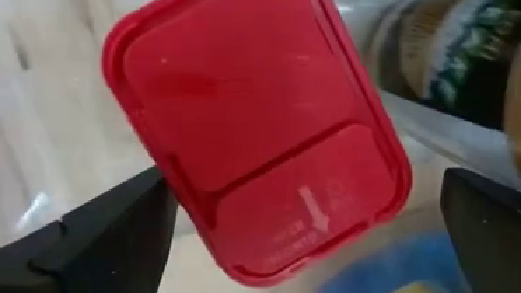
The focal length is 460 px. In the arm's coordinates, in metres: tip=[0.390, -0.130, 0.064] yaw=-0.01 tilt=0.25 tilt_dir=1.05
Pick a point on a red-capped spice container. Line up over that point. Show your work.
Red-capped spice container: at (258, 112)
Where the gripper would land: (314, 184)
Gap right in the picture ≈ -0.015 m
Gap up in the picture ≈ 0.020 m
Picture right, in the arm's axes = (cos(yaw), sin(yaw)) = (cos(-0.01), sin(-0.01)) = (1.000, -0.010)
Picture up, in the arm's axes = (-sin(yaw), cos(yaw)) = (0.010, 1.000)
Move = gap right * picture right + gap up * picture up = -0.015 * (1.000, -0.010) + 0.020 * (0.010, 1.000) = (-0.015, 0.020) m
Goal = tip + move = (0.390, -0.130) + (-0.015, 0.020) = (0.375, -0.110) m
Length of the move = sqrt((-0.015)^2 + 0.020^2) = 0.025 m
Lined up before the move (within 0.02 m)? 0.025 >= 0.02, so no
